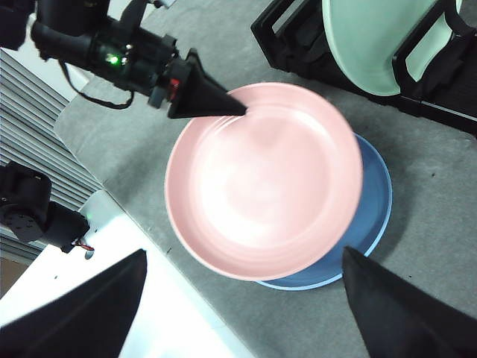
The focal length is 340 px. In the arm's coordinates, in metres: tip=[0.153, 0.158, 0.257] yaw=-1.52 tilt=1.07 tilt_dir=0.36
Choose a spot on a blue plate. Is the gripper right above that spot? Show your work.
Blue plate: pixel (363, 234)
Going straight down, the gripper lands at: (375, 353)
Offset right in the picture ≈ 0.013 m, ignoring height (the point only appears left of the landing spot because of the viewpoint)
Offset up in the picture ≈ 0.103 m
Picture right, in the arm's axes = (cos(yaw), sin(yaw)) = (cos(-1.52), sin(-1.52)) = (0.051, -0.999)
Picture up, in the arm's axes = (-sin(yaw), cos(yaw)) = (0.999, 0.051)
Move = offset right × picture right + offset up × picture up = 0.013 × (0.051, -0.999) + 0.103 × (0.999, 0.051) = (0.104, -0.008) m
Goal = tip + move = (0.153, 0.158) + (0.104, -0.008) = (0.257, 0.150) m
Length of the move = √(0.104² + (-0.008)²) = 0.104 m
Lined up (within 0.02 m)? 0.104 ≥ 0.02, so no
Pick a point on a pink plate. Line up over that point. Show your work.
Pink plate: pixel (262, 189)
Going straight down, the gripper lands at: (375, 353)
Offset right in the picture ≈ -0.067 m
Offset up in the picture ≈ 0.145 m
Picture right, in the arm's axes = (cos(yaw), sin(yaw)) = (cos(-1.52), sin(-1.52)) = (0.051, -0.999)
Picture up, in the arm's axes = (-sin(yaw), cos(yaw)) = (0.999, 0.051)
Move = offset right × picture right + offset up × picture up = -0.067 × (0.051, -0.999) + 0.145 × (0.999, 0.051) = (0.141, 0.074) m
Goal = tip + move = (0.153, 0.158) + (0.141, 0.074) = (0.294, 0.232) m
Length of the move = √(0.141² + 0.074²) = 0.159 m
Lined up before the move (within 0.02 m)? 0.159 ≥ 0.02, so no
